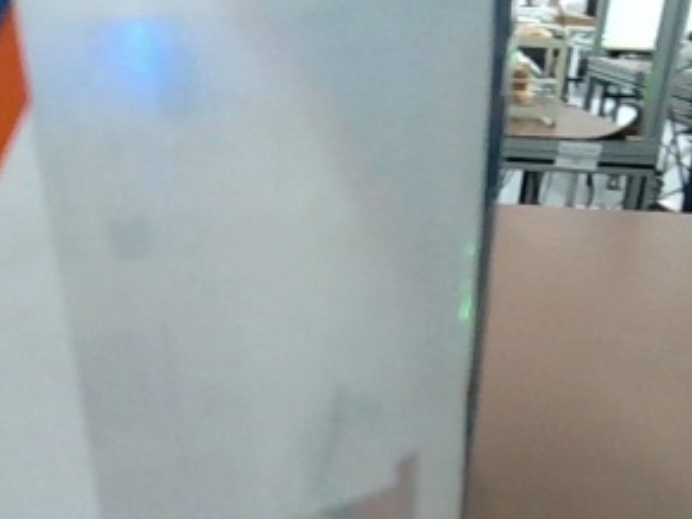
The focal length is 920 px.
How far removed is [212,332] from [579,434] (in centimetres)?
53.8

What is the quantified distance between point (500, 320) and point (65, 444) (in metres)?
0.714

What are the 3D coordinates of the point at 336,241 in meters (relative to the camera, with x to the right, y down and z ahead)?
(-0.001, -0.001, 0.073)

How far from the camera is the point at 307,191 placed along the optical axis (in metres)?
0.071

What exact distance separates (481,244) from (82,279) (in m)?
0.036

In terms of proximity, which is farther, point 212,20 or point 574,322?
point 574,322

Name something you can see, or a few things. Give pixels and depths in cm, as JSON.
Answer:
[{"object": "can", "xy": [193, 386], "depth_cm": 7.2}]

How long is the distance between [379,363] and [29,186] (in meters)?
0.031

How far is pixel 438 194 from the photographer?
0.257 feet

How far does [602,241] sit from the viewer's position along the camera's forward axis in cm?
104.7

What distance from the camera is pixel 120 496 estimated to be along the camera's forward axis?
74 millimetres

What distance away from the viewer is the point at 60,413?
7.2 centimetres

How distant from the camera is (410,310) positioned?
7.9cm

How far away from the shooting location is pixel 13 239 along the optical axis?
0.224ft

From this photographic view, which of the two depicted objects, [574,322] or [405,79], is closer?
[405,79]

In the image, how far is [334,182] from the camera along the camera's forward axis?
71 millimetres

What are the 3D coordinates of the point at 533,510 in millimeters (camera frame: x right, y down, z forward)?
(99, 133, 482)
